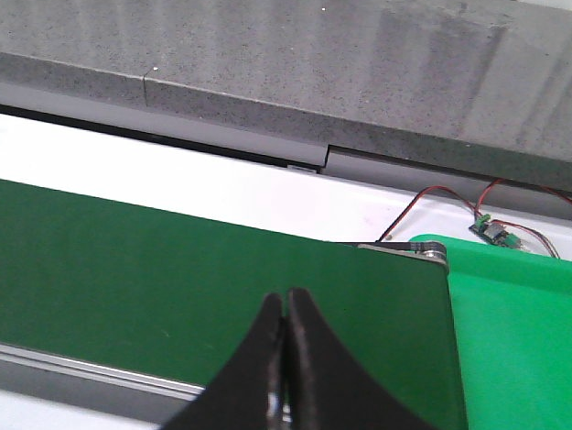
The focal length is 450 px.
- how much farther is point (x=53, y=22) compared to point (x=48, y=338)
[metres]
- 0.304 metres
- Is point (x=152, y=42) less than 0.3 metres out from the lens? (Y/N)
- N
- What distance is there between point (x=48, y=338) and point (x=242, y=297) (metres)?
- 0.131 metres
- Guess how far point (x=183, y=402) is from the lens. [metres]
- 0.302 metres
- How much distance separates the camera from point (x=54, y=133) (metres)?
- 0.580 metres
- Find how much deeper point (x=491, y=41) is than point (x=242, y=297) in this image. [metres]
- 0.410 metres
